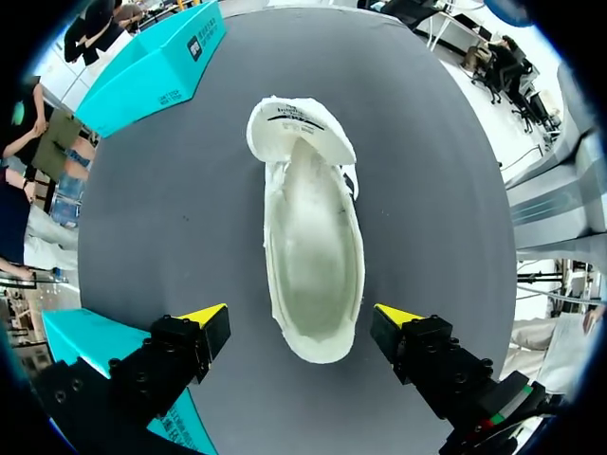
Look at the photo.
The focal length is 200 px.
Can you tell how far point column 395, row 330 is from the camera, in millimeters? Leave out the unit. 73
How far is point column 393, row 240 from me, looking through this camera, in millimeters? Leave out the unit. 241
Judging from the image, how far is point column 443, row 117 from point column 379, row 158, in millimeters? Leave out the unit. 219
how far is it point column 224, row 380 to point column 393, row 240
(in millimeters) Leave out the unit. 304
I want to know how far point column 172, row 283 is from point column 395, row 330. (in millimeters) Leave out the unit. 273
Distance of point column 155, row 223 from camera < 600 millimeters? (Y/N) Y
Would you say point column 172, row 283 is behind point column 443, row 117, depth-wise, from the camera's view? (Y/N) N
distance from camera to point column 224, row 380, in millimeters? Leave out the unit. 209
